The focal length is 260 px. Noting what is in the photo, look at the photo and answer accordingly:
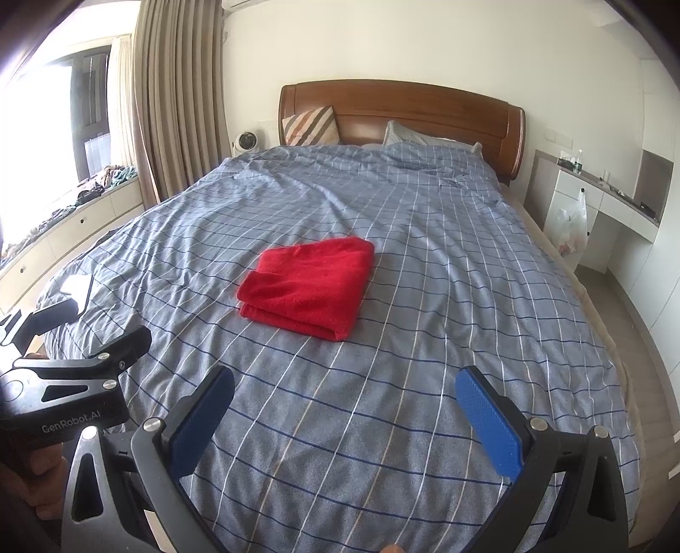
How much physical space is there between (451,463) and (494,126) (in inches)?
75.27

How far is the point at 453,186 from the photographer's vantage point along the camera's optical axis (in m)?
1.027

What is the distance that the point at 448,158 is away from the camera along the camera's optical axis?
127.2 centimetres

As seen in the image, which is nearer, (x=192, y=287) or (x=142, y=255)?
(x=192, y=287)

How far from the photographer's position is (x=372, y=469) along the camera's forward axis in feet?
0.734

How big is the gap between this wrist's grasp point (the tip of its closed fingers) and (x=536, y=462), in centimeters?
9.9

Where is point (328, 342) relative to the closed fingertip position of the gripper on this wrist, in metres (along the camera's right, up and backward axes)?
(-0.022, -0.034, -0.240)

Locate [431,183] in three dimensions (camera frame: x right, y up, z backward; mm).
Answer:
(391, 483, -1047)

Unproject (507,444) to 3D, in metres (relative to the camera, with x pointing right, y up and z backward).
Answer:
(0.054, -0.051, -0.064)

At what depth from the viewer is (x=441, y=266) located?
0.522 m

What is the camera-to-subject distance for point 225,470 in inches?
8.66

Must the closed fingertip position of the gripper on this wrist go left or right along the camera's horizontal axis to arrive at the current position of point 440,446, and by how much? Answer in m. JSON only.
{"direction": "right", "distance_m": 0.107}

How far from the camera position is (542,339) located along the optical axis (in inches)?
14.10

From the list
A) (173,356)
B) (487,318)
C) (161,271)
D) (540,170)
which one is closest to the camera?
(173,356)

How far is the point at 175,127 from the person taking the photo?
58.47 inches

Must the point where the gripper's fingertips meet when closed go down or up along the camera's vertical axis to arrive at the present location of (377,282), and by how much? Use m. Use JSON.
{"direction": "up", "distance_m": 0.056}

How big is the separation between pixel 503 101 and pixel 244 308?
197.5 cm

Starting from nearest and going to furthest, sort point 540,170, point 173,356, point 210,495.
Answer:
point 210,495 < point 173,356 < point 540,170

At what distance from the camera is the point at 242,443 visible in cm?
24.1

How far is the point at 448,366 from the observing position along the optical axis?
33.0 cm

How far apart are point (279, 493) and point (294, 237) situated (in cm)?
53.0

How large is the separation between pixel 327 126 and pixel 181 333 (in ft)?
5.801

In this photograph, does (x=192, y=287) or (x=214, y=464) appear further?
(x=192, y=287)

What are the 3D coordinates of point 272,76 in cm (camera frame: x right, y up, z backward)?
(-59.7, 180.4, -156.7)

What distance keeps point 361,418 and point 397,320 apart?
0.574 feet

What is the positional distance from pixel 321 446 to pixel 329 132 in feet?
6.245

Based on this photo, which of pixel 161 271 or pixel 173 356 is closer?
pixel 173 356
